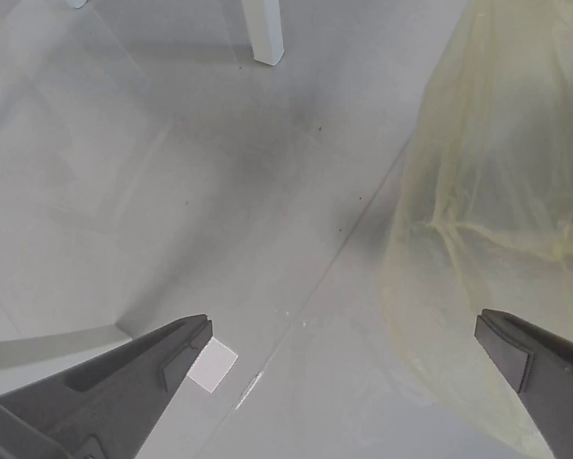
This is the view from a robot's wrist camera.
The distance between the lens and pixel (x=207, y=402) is 298 millimeters.
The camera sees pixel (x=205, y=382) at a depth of 305 millimeters.
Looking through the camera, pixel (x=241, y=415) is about 292 millimeters away.
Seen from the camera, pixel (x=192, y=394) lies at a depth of 302 millimeters.
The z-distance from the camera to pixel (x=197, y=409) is 296 millimeters.
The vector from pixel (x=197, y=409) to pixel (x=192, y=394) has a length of 17 millimeters.
